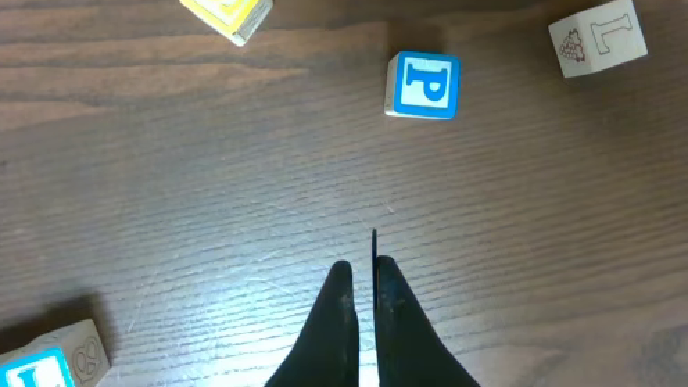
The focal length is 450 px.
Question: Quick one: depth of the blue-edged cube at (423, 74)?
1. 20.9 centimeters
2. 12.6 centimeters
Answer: 1.

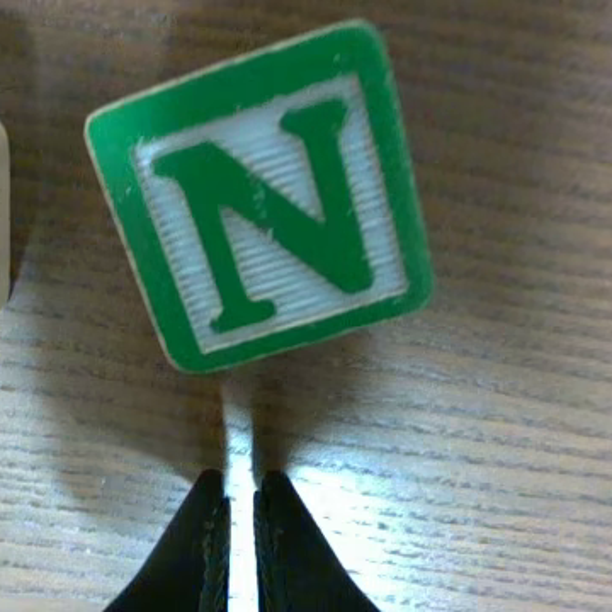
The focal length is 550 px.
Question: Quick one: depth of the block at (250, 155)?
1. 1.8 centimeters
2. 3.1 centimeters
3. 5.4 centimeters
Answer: 3.

